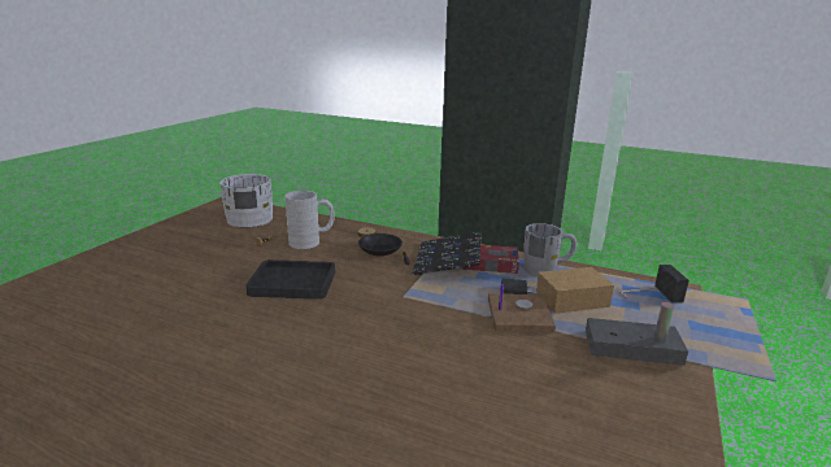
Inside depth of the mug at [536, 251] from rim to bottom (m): 0.084
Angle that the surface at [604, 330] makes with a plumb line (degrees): 89
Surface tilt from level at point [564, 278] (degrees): 0
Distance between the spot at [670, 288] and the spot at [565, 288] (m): 0.210
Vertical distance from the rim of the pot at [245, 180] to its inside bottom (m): 0.096
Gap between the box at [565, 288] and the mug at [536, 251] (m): 0.052
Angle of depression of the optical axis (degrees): 23
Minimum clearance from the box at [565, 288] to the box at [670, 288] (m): 0.117
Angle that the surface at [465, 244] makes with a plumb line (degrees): 76
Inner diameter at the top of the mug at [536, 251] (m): 0.063
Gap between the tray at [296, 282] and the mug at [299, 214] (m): 0.094
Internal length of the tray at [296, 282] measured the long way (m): 0.130
